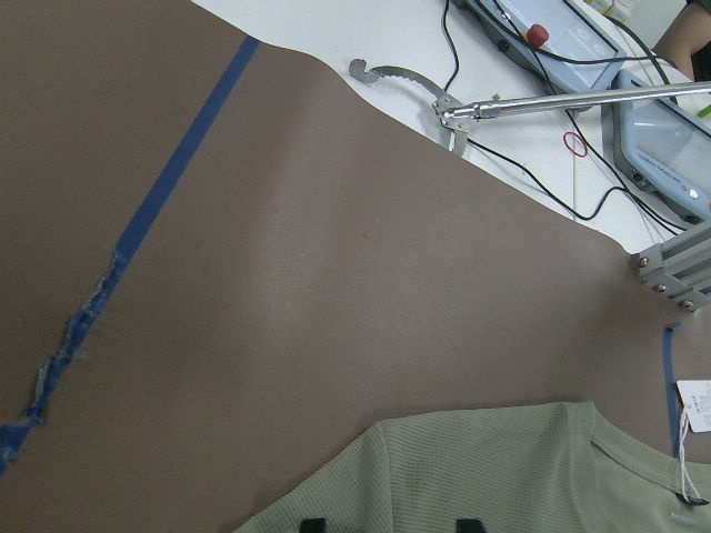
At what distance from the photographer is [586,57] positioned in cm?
77.4

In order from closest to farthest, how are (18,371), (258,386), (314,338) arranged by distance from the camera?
(18,371) → (258,386) → (314,338)

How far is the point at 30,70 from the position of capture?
280 mm

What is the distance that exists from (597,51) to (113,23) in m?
0.735

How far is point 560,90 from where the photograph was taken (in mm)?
722

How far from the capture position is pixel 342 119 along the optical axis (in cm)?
37.1

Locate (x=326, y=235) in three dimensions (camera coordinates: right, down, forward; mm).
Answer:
(-19, -21, 321)

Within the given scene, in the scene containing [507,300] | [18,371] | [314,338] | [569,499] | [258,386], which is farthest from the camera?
[507,300]

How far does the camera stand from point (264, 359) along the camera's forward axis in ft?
0.883

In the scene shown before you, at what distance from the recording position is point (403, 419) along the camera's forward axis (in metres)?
0.289

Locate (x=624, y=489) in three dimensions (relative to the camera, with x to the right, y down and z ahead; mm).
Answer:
(177, 145, 339)

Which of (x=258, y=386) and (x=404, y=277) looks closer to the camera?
(x=258, y=386)

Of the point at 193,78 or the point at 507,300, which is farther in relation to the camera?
the point at 507,300

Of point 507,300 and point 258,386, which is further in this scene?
point 507,300

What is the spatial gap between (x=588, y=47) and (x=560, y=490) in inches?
28.10

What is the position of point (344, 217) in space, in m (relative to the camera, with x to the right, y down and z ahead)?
(-0.007, -0.034, 0.334)

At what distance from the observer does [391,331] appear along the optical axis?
312 mm

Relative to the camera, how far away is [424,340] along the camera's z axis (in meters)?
0.320

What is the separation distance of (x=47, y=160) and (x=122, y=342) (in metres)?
0.104

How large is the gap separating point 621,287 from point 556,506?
0.205 metres

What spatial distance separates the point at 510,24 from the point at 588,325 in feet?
1.611

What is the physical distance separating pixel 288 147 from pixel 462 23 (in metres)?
0.498

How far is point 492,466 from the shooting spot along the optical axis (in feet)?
0.990
